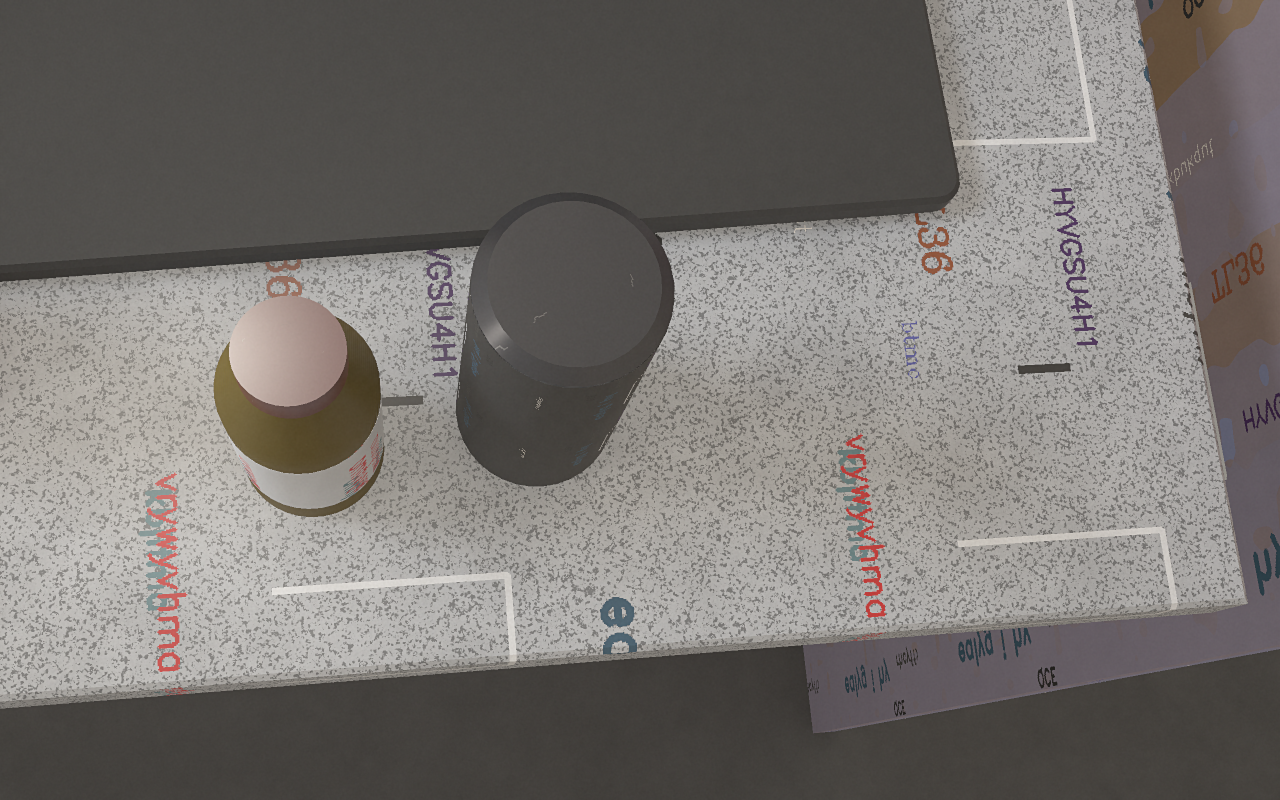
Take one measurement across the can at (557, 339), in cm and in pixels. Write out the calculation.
Physical size ≈ 5.1 cm
Opposite edges: (465, 328), (655, 352)
Size in the image = √((655 − 465)² + (352 − 328)²) = 192 px
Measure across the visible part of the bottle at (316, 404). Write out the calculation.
Physical size ≈ 4.4 cm
Opposite edges: (218, 411), (381, 401)
Size in the image = √((381 − 218)² + (411 − 401)²) = 163 px
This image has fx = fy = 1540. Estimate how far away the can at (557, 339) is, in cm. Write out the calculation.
Depth = focal length × physical size ÷ size in the image = 1540 × 5.1 ÷ 192 = 40.9 cm
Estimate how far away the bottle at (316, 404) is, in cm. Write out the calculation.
Depth = focal length × physical size ÷ size in the image = 1540 × 4.4 ÷ 163 = 41.6 cm
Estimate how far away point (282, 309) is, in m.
0.402
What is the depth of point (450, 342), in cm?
52.4
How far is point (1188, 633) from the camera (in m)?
0.710
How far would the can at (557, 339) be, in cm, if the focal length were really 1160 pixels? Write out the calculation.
Depth = focal length × physical size ÷ size in the image = 1160 × 5.1 ÷ 192 = 30.8 cm
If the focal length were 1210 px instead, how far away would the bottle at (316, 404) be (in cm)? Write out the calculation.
Depth = focal length × physical size ÷ size in the image = 1210 × 4.4 ÷ 163 = 32.7 cm
